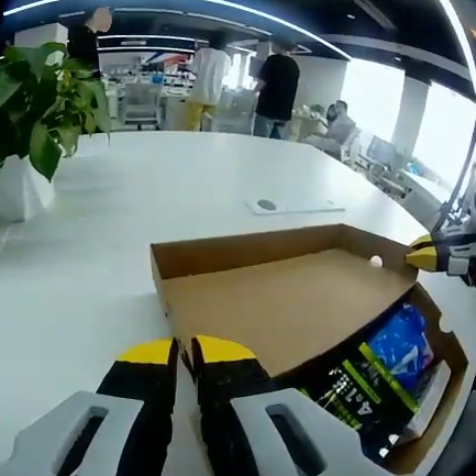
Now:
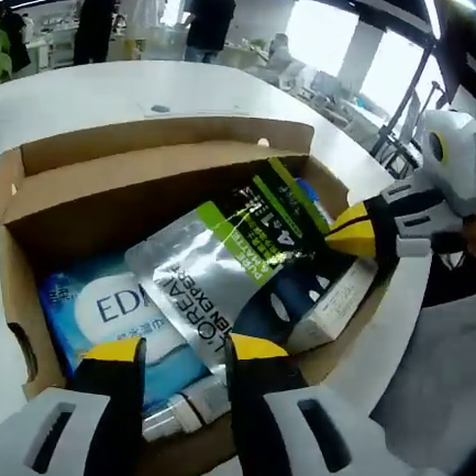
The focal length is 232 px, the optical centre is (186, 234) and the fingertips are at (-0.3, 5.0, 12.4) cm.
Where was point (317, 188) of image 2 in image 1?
[421, 312]
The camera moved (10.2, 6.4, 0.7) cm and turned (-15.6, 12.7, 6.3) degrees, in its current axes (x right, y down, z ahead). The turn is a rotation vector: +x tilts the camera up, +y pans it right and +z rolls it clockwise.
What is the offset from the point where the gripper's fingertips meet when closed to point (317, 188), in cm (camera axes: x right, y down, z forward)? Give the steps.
In image 1: (421, 312)
Lens distortion: too large to triangulate
Depth by eye ≈ 22.7 cm
Right of the camera ≈ 14.6 cm
Down from the camera ≈ -5.1 cm
Offset = (right, down, depth) − fingertips = (14.6, -5.1, 22.7) − (-0.3, 5.0, 12.4) = (14.9, -10.1, 10.3) cm
Between the fingers? no
